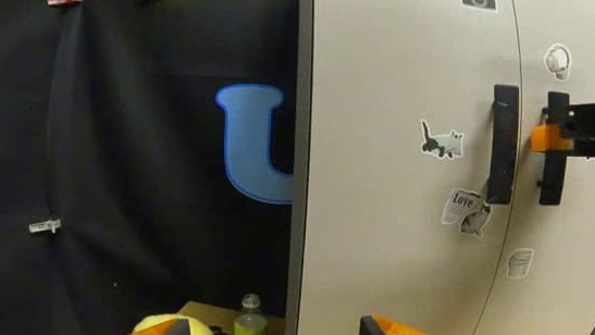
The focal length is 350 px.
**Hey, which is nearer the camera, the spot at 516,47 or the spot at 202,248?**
The spot at 516,47

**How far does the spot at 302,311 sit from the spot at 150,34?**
33.0 inches

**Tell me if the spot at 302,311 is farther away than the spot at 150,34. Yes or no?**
No

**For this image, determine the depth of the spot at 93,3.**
32.3 inches

